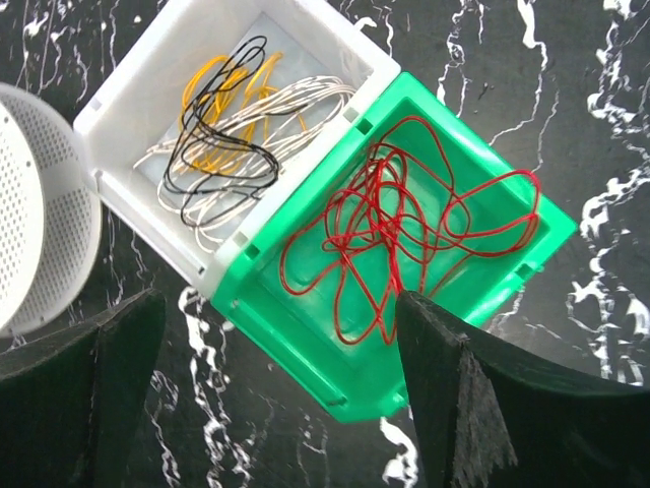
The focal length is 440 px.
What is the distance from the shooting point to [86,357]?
90 millimetres

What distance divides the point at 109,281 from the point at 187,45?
0.183 metres

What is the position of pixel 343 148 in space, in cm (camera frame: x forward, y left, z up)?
(23.3, -0.9, 5.0)

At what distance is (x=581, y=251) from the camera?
0.305 metres

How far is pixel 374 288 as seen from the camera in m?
0.311

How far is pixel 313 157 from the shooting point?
0.234m

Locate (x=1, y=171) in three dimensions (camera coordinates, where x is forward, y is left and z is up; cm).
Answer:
(25.8, 19.9, 4.5)

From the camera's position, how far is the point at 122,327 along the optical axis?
4.29 inches

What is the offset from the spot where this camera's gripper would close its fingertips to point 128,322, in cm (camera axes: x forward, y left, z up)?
(-3.5, 3.6, -0.2)

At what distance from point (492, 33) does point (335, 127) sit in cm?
14.8

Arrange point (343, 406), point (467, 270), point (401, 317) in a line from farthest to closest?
point (467, 270), point (343, 406), point (401, 317)

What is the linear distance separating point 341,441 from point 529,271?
7.33 inches

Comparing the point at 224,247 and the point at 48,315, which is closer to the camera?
the point at 224,247

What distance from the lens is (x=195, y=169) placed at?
31.2 centimetres

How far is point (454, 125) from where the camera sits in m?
0.228

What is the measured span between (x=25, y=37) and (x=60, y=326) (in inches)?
8.78

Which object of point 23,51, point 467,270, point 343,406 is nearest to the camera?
point 343,406

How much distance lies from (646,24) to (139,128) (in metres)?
0.333

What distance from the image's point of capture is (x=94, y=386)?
0.307ft

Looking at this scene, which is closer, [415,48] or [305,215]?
[305,215]

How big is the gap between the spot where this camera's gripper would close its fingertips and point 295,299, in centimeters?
16.8

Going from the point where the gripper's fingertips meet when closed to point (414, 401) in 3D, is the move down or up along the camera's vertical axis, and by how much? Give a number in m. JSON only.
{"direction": "down", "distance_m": 0.025}

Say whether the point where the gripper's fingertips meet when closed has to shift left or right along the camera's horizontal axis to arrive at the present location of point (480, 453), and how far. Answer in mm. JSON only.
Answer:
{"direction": "right", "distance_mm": 45}

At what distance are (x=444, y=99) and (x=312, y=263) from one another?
0.144 metres

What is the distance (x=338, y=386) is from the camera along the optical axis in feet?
0.916

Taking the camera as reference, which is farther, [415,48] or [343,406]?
[415,48]

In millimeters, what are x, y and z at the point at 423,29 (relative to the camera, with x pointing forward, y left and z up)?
(301, -66, 144)
